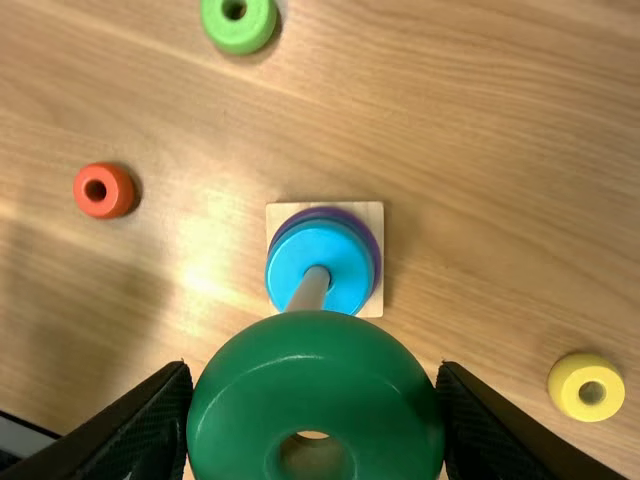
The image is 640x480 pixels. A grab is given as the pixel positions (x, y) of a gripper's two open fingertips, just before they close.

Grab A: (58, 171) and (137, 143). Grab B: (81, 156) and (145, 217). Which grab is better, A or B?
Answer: B

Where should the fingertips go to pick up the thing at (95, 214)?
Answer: [[106, 150], [113, 231]]

